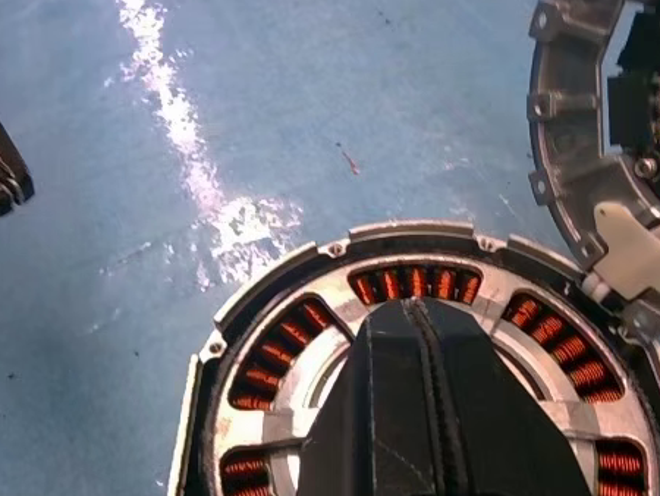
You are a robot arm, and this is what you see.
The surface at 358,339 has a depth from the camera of 8.7 cm.
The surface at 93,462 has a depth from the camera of 14.2 cm.
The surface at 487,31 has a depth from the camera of 25.0 cm.
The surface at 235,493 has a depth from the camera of 10.0 cm.
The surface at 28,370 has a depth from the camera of 16.0 cm.
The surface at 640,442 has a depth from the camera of 10.0 cm.
